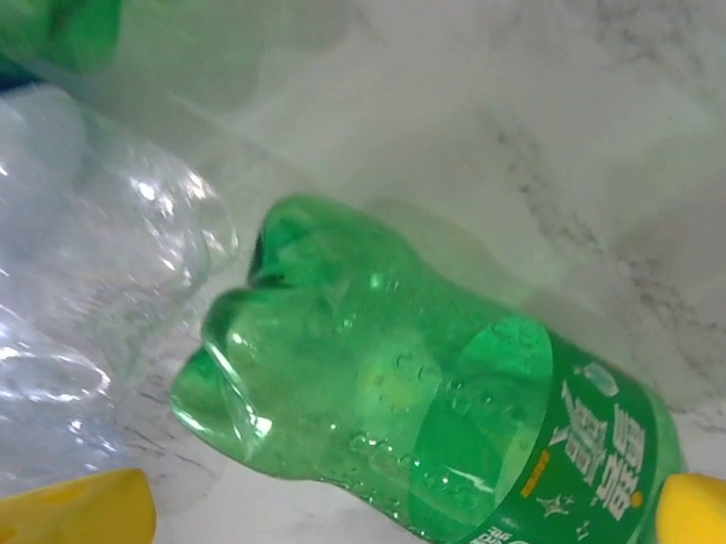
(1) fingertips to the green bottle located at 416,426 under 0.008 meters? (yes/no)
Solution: No
